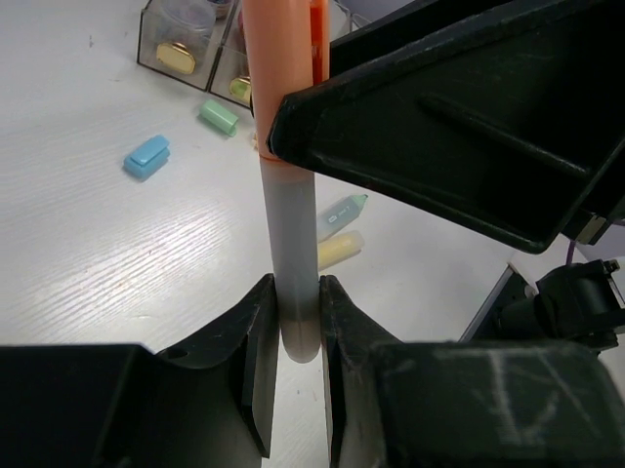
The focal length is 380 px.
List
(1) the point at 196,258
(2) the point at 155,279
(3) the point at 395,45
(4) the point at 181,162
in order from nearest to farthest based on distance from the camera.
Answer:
1. (3) the point at 395,45
2. (2) the point at 155,279
3. (1) the point at 196,258
4. (4) the point at 181,162

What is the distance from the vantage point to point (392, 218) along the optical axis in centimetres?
49.2

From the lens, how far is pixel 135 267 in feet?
1.04

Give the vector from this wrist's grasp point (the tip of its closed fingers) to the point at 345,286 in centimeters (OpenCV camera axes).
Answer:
(3.8, 3.4, 26.1)

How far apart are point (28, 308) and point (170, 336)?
0.10 m

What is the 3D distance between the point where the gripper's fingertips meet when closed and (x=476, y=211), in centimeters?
7.3

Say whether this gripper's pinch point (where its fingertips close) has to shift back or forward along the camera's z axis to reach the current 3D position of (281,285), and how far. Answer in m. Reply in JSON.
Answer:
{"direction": "back", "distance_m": 0.029}

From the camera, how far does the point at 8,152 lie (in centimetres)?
31.2

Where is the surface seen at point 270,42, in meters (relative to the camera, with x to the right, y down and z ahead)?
(-0.009, -0.041, 0.078)

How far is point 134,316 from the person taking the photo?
30.1 centimetres

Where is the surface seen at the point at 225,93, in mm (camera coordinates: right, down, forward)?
(-105, -171, 443)

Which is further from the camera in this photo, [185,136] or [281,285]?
[185,136]

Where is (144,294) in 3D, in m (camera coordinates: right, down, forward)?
(-0.140, 0.045, 0.312)

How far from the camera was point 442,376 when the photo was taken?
3.3 centimetres

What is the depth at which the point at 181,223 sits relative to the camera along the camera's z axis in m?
0.35

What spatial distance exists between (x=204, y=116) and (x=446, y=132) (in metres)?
0.38

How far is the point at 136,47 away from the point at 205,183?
18.6 cm

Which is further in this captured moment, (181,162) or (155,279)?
(181,162)

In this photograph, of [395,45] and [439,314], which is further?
[439,314]

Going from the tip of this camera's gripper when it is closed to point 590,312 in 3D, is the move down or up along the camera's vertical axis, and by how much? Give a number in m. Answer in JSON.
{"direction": "down", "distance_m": 0.055}

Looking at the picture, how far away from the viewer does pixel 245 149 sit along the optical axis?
0.43m

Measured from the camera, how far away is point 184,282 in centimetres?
33.2

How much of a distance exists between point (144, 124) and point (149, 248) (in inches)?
5.46

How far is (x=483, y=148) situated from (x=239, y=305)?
0.07m

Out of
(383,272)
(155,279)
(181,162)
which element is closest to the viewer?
(155,279)

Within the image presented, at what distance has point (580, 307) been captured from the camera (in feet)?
1.22

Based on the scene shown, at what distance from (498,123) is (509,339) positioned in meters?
0.45
